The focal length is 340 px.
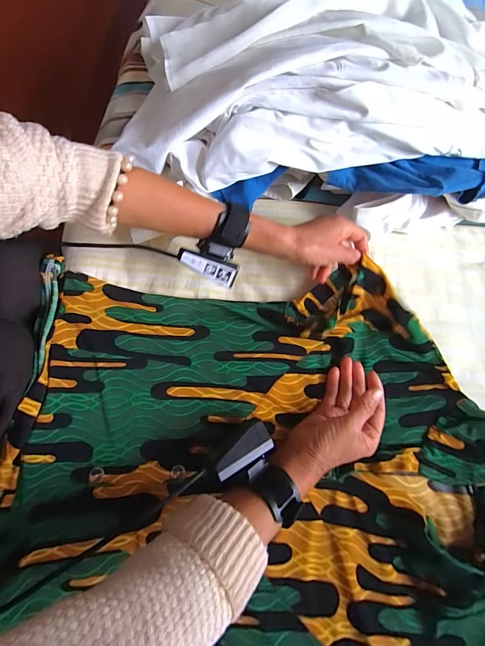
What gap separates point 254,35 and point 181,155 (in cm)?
17.7

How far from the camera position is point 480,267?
464mm

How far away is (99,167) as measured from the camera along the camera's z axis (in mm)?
265

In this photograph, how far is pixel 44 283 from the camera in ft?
1.222

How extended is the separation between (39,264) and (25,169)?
172mm

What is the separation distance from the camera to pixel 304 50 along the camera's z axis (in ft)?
1.116

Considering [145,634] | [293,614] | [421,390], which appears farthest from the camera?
[421,390]

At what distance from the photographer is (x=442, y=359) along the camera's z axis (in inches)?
16.90

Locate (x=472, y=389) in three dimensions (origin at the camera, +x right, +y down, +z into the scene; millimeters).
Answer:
(279, 71, 436)

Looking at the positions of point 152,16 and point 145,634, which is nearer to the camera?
point 145,634

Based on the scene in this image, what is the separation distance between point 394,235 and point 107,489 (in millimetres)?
466

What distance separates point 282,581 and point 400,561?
125mm

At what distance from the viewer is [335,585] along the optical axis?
1.288ft

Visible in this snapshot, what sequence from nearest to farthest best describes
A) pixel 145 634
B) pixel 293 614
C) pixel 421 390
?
1. pixel 145 634
2. pixel 293 614
3. pixel 421 390

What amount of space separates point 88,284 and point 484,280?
1.692 ft

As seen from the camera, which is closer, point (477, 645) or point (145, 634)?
point (145, 634)

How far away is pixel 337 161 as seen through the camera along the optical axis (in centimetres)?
38.2

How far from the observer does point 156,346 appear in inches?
16.19

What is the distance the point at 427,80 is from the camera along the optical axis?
35.4 cm

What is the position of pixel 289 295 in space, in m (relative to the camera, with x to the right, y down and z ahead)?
(0.060, -0.043, 0.438)

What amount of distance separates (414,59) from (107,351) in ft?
1.625

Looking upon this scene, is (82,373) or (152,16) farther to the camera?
(152,16)

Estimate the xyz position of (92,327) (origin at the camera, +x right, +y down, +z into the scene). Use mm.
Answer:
(-179, -2, 400)
